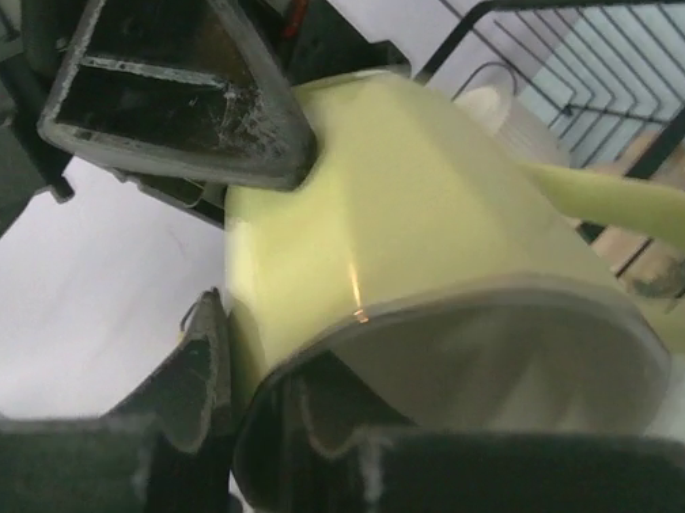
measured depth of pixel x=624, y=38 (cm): 62.2
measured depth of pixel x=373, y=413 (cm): 8.1
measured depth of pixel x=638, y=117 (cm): 55.9
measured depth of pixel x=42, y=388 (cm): 74.0
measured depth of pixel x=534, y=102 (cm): 68.7
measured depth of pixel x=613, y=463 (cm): 3.6
